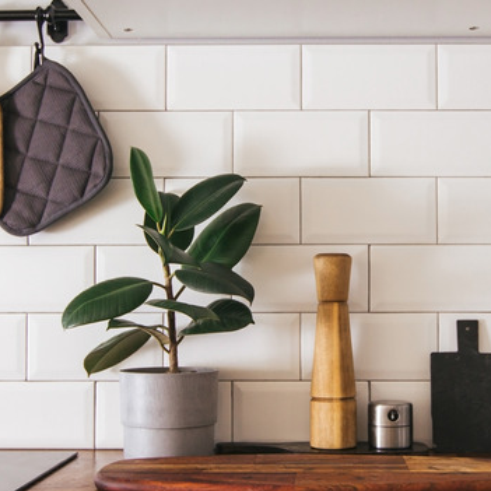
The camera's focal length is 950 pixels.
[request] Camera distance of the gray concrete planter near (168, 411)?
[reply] 122.0 cm
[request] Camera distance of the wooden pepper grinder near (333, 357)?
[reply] 127.8 cm
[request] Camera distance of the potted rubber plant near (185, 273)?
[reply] 116.1 cm
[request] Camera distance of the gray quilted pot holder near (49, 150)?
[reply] 138.0 cm
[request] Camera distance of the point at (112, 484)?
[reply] 111.3 cm
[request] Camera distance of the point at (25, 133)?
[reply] 138.7 cm
